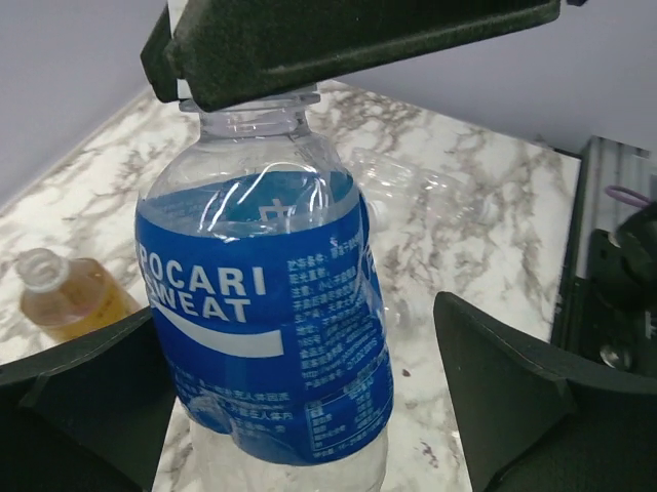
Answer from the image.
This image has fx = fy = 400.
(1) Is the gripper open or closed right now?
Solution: The gripper is open, with a wide gap between the two dark fingers at the bottom of the view.
(2) Out of the amber bottle near (67, 297) and the surface at (363, 98), which one is the farther away?
Solution: the surface at (363, 98)
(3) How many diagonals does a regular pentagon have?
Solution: A regular pentagon has five diagonals.
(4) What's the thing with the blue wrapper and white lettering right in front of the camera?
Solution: It's a clear plastic Pocari Sweat drink bottle.
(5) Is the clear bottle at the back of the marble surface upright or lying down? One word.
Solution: Lying
(6) what depth is the blue-labelled bottle near (267, 328) at
Solution: around 0.084 metres
